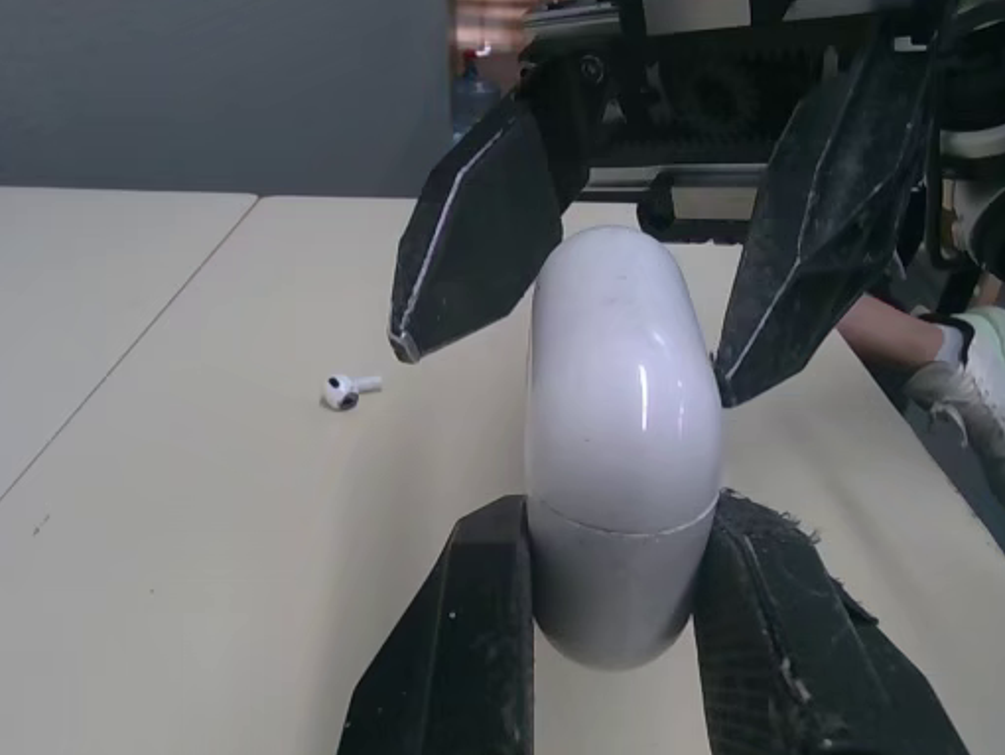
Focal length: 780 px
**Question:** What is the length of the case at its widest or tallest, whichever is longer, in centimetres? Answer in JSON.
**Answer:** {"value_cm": 5.2}

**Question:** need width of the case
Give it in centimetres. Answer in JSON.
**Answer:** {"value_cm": 2.0}

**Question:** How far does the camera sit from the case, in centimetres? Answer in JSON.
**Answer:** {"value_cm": 7.5}

